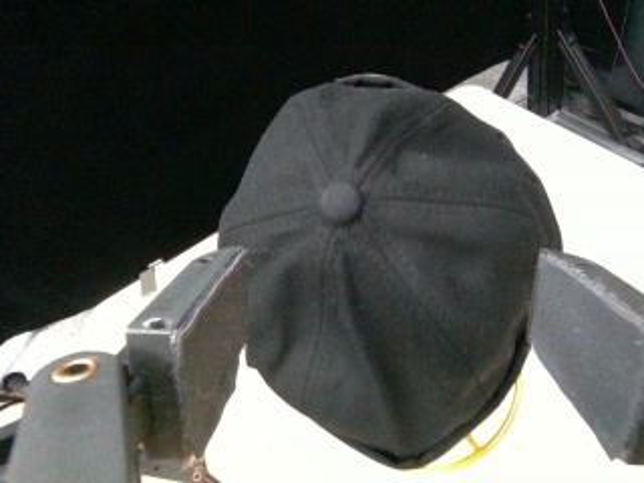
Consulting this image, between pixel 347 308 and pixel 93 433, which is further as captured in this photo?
pixel 347 308

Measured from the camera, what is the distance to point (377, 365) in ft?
0.575

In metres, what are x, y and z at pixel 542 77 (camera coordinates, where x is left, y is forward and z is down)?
(-0.664, 1.274, -0.493)

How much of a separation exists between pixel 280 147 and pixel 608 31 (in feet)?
4.436

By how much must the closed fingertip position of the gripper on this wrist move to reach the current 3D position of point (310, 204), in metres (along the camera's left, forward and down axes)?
(0.019, 0.057, -0.021)

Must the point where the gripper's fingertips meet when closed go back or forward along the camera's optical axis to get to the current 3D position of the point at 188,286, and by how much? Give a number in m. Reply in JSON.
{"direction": "back", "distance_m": 0.029}

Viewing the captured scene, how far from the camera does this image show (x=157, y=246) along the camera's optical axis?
1295mm

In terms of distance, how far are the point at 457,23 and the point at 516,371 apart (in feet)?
4.172

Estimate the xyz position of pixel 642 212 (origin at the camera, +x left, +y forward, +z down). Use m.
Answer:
(-0.294, 0.383, -0.027)

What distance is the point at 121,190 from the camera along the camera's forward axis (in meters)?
1.145

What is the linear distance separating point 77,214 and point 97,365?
4.019 ft

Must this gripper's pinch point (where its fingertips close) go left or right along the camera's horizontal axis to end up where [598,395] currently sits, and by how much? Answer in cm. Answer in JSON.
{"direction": "right", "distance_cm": 3.4}

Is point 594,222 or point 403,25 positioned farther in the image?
point 403,25

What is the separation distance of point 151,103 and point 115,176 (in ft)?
0.691

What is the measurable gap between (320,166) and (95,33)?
96.8cm

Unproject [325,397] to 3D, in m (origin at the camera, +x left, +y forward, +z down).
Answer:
(-0.002, 0.193, 0.069)

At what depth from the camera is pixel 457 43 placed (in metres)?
1.273

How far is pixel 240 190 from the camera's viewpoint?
0.655 feet

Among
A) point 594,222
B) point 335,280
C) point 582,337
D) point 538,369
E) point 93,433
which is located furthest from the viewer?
point 594,222

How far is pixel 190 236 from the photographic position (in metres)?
1.316

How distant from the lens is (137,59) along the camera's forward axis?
0.976 m

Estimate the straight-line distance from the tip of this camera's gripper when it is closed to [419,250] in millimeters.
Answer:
55

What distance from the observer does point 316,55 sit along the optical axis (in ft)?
3.698

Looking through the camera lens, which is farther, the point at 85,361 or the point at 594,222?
the point at 594,222

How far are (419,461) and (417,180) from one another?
131 millimetres

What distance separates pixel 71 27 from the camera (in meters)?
0.897

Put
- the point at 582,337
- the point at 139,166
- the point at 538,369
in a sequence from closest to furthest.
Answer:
the point at 582,337 < the point at 538,369 < the point at 139,166
